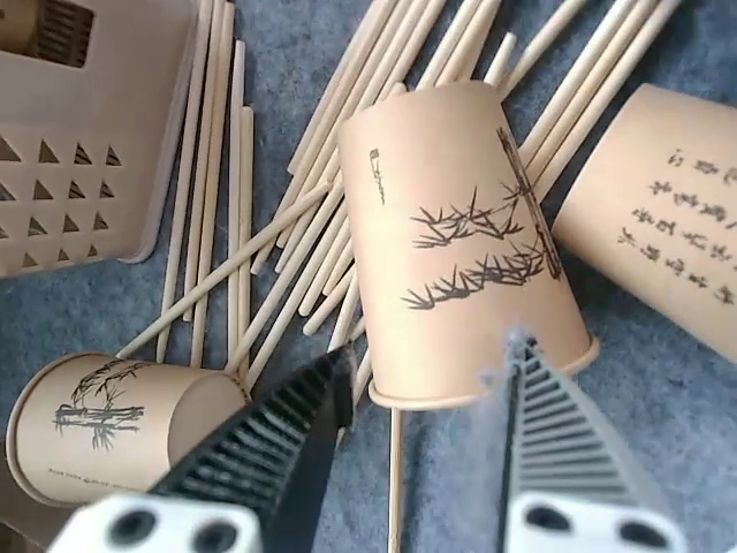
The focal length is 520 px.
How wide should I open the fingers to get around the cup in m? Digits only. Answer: 0.058
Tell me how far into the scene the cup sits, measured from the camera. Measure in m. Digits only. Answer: 0.142
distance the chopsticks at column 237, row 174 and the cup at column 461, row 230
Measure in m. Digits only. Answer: 0.133
